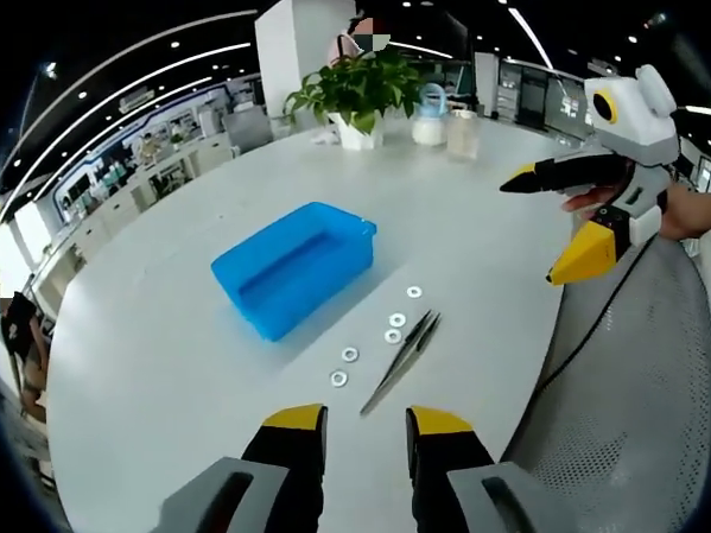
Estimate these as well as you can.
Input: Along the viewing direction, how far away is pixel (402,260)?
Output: about 31.1 centimeters
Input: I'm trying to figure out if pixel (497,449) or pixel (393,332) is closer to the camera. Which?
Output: pixel (497,449)
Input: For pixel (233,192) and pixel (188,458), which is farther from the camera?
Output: pixel (233,192)
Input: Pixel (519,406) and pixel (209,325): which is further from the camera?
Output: pixel (209,325)
